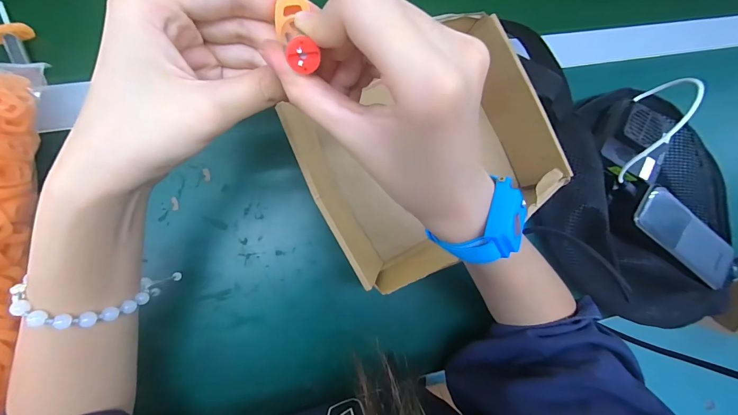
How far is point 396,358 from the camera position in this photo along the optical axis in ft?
0.823

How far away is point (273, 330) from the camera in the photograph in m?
0.322

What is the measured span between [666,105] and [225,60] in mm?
464

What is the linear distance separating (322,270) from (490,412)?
7.19 inches

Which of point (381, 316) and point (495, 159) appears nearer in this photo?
point (381, 316)

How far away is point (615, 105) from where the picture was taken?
0.373 metres

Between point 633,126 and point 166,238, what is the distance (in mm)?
483

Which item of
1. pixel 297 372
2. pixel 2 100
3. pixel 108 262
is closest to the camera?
pixel 108 262

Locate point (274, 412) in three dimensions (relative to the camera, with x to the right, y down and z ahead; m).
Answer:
(-0.093, 0.201, 0.326)

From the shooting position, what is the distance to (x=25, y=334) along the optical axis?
0.637 ft

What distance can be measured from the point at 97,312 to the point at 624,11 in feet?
4.364

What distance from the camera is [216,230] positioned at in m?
0.315

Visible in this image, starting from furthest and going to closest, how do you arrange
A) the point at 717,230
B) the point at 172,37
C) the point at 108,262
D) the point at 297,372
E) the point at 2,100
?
the point at 717,230, the point at 297,372, the point at 2,100, the point at 108,262, the point at 172,37

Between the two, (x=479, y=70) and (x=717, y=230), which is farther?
(x=717, y=230)

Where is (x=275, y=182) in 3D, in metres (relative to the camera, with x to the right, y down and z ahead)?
(-0.091, -0.024, 0.325)

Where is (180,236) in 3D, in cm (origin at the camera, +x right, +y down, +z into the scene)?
(-17.4, 2.7, 30.9)

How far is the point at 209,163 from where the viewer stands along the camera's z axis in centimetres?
31.7

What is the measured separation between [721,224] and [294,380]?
1.602 feet

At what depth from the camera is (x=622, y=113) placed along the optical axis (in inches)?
14.28

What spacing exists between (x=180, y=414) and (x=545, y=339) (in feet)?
1.047

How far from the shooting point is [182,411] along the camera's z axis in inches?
11.81

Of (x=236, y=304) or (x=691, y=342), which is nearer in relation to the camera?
(x=236, y=304)

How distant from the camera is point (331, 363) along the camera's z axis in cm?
33.4
